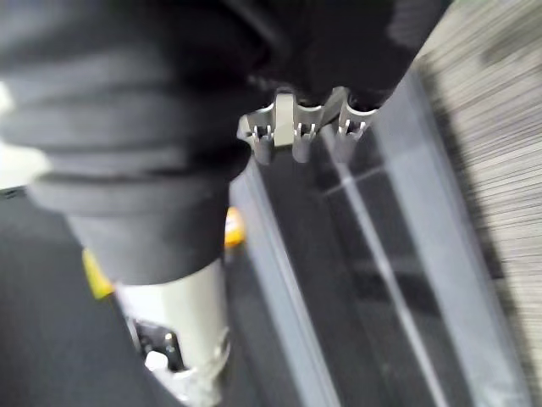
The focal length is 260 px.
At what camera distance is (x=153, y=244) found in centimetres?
6.8

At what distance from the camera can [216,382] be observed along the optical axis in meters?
0.097

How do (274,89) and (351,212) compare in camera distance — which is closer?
(274,89)

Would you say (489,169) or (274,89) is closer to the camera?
(274,89)

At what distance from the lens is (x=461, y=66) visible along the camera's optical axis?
0.511 metres

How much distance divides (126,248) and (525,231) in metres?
0.717

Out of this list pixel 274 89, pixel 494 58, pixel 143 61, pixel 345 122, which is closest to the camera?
pixel 143 61

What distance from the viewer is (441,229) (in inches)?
19.84

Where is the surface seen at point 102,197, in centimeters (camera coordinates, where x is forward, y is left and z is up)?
(5.7, 3.6, 0.3)

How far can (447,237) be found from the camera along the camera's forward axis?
0.501m

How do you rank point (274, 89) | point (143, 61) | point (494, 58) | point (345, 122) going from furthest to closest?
point (494, 58), point (345, 122), point (274, 89), point (143, 61)

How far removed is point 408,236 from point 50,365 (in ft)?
2.573

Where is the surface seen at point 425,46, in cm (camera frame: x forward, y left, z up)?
(54.3, -34.3, 35.6)

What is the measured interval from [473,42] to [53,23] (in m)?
0.692

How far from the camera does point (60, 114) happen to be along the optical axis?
0.048 meters

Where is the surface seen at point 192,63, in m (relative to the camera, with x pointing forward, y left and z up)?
(0.048, 0.013, 0.028)

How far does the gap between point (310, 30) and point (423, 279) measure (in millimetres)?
629

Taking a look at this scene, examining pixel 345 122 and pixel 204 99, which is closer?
pixel 204 99

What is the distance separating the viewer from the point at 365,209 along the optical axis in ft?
2.038

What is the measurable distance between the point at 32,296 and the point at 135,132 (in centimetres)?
66.3

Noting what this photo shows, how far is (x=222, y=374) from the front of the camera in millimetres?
98

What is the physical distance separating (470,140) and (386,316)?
451 mm

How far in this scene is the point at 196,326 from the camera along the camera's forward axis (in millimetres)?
85
